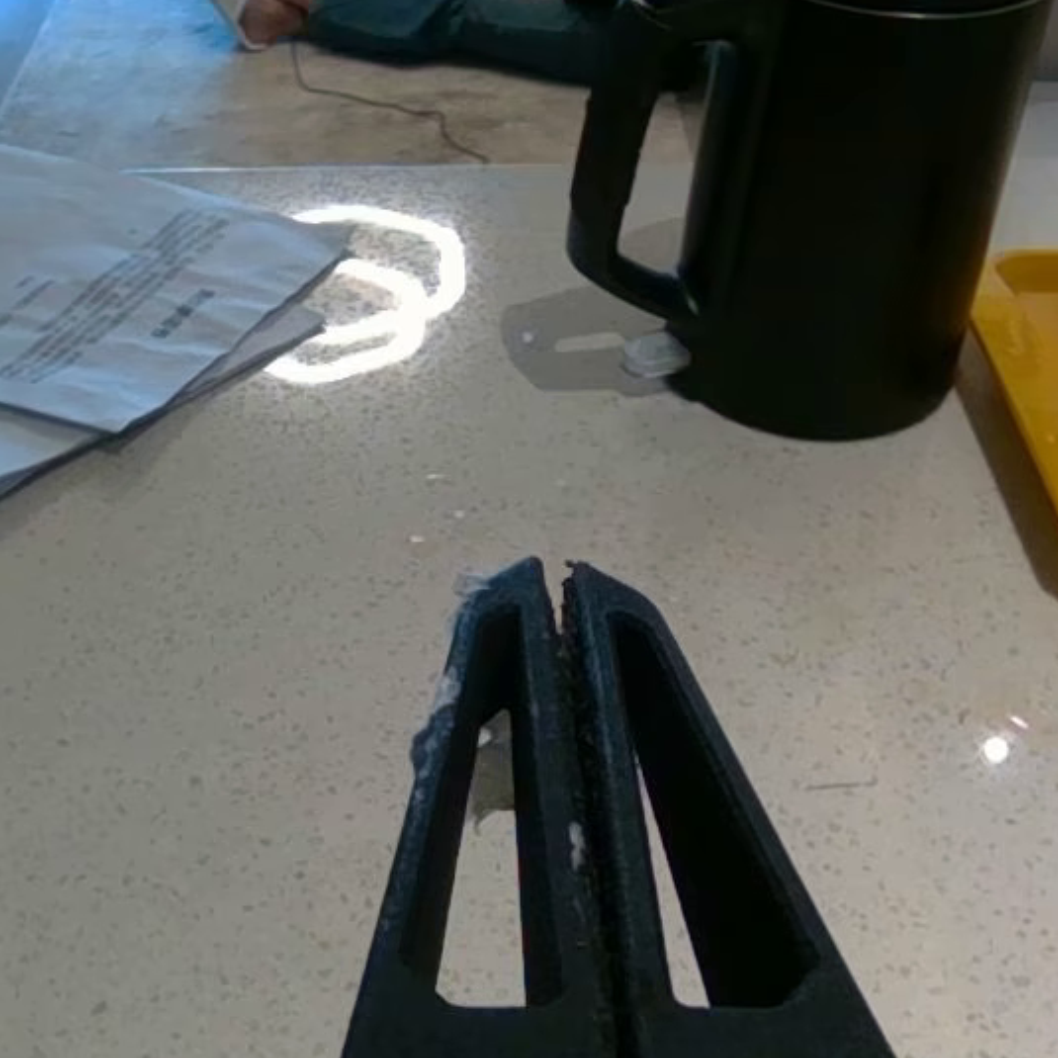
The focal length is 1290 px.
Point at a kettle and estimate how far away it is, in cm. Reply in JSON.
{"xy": [871, 36], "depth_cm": 44.9}
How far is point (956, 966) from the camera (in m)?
0.393
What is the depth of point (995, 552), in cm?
51.7
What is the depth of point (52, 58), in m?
2.807
